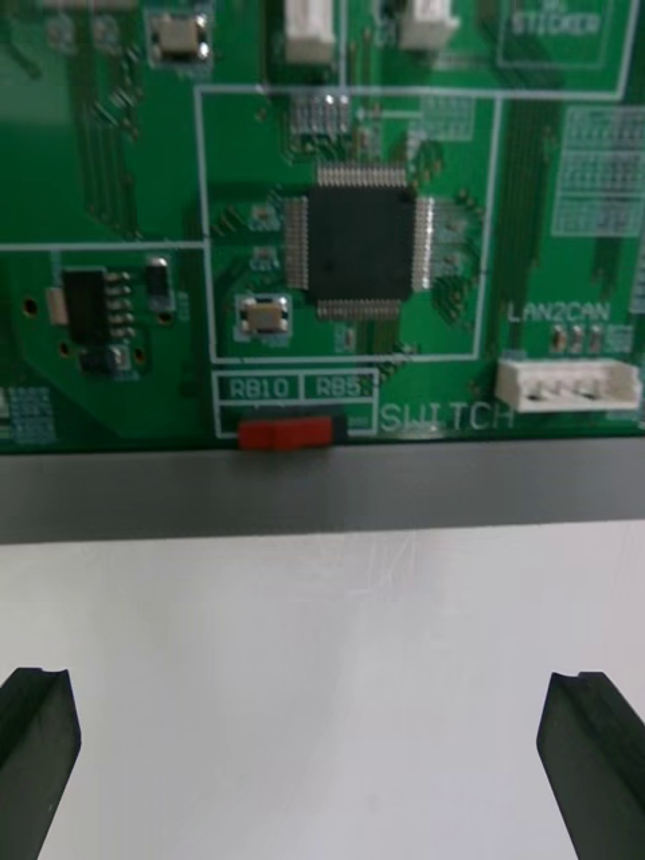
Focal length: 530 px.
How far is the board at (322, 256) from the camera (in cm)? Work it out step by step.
True size: about 3.3 cm
Endpoints: (322, 62), (322, 442)
Apparent size = 442 - 62 = 380 px
Distance = focal length * true size / apparent size = 530 * 3.3 / 380 = 4.6 cm
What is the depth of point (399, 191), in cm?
4.7
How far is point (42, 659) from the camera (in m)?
0.233
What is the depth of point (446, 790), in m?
0.265
